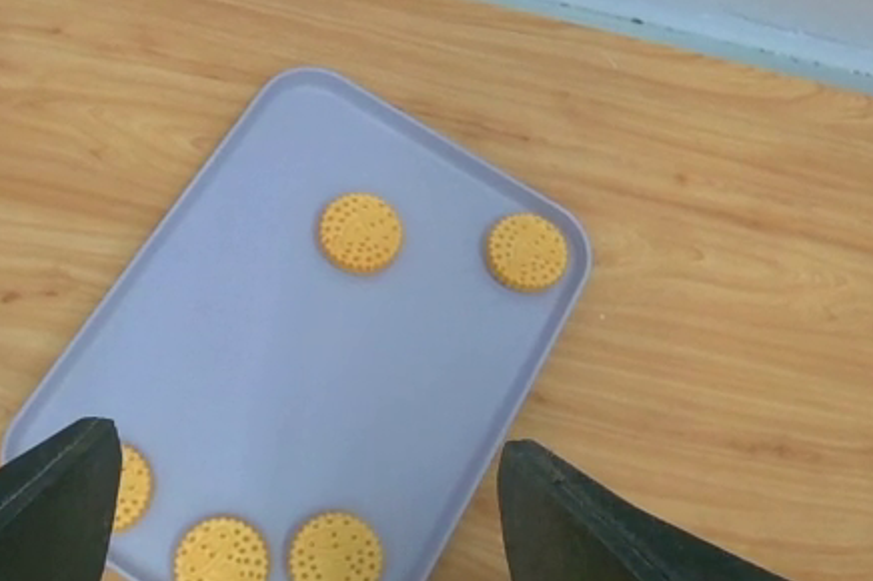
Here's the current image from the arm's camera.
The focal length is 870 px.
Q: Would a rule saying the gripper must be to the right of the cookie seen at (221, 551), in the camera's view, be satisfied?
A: Yes
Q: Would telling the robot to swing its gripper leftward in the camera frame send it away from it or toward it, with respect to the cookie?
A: Toward it
